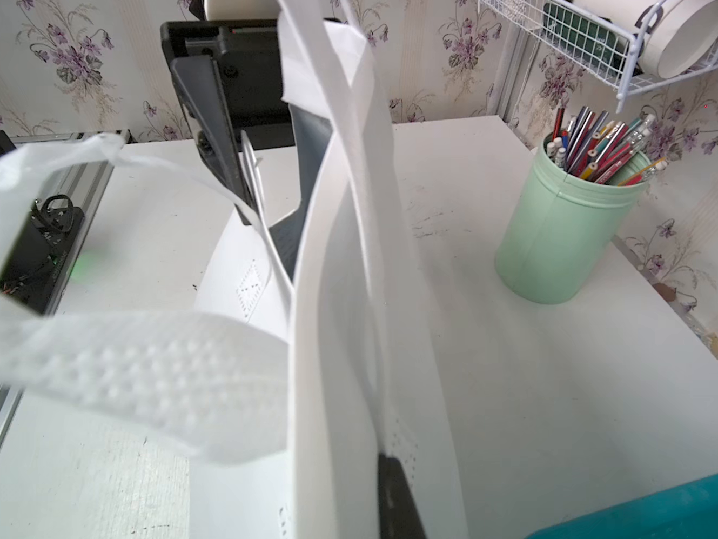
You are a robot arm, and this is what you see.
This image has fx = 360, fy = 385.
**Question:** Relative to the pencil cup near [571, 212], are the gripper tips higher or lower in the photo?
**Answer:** lower

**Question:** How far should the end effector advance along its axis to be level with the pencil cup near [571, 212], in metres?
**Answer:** 0.273 m

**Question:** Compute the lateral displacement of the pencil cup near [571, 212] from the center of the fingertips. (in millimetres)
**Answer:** 192 mm right

